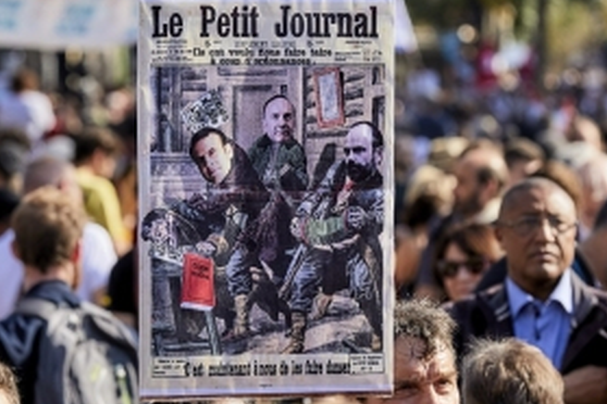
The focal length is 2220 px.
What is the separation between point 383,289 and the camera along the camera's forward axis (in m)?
5.29

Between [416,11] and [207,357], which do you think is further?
[416,11]

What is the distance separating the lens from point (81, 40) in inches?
734

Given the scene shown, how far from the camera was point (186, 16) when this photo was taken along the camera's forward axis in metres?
5.29

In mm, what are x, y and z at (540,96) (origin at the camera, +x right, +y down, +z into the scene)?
(3608, -1604, 33963)

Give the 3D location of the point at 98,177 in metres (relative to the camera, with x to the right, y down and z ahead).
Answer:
(-1.24, -0.15, 13.39)

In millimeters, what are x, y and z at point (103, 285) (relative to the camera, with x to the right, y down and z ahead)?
(-926, 387, 10232)

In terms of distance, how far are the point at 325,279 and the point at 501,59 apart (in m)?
48.7

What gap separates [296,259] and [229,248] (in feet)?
0.53

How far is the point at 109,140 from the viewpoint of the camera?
13.9 meters

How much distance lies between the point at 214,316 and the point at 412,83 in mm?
44538

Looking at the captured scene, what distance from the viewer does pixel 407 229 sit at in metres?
11.7

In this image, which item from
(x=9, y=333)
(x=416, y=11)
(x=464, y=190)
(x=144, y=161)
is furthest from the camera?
(x=416, y=11)

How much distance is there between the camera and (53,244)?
26.6 feet

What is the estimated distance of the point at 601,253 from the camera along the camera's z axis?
9.57m

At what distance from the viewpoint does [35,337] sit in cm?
782

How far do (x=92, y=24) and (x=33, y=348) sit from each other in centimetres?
1107

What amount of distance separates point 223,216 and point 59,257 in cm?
298

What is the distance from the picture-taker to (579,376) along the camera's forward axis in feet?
25.4

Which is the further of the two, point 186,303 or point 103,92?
point 103,92

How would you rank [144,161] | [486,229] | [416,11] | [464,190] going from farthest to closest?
[416,11] → [464,190] → [486,229] → [144,161]

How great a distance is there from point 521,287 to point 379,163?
9.76ft
